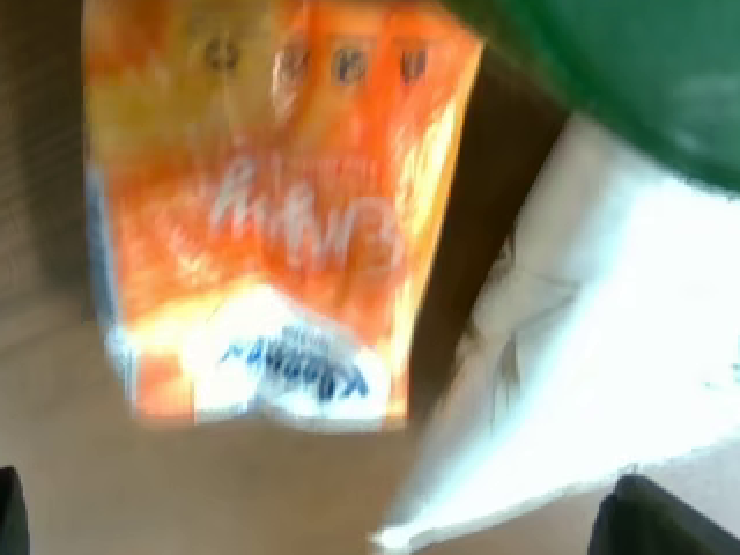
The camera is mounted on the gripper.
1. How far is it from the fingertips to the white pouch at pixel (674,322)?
6.9 cm.
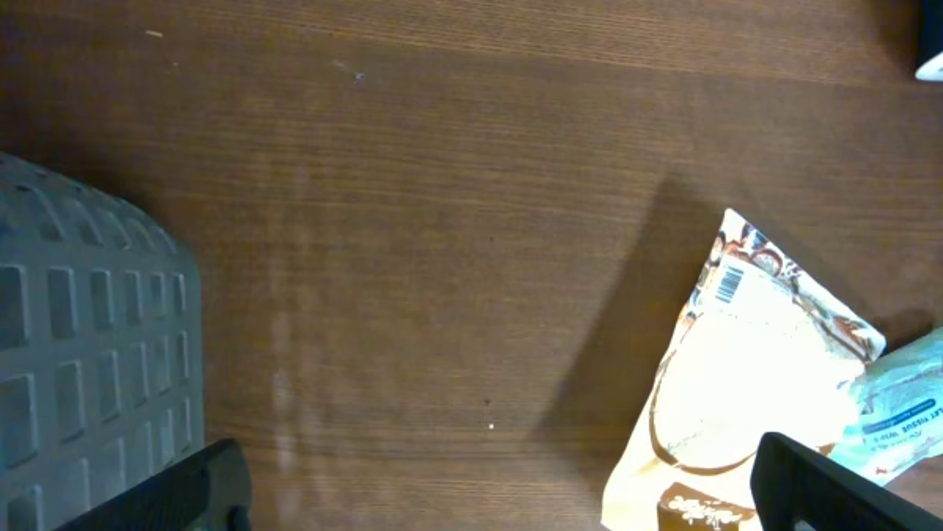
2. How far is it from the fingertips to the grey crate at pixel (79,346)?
19.5 cm.
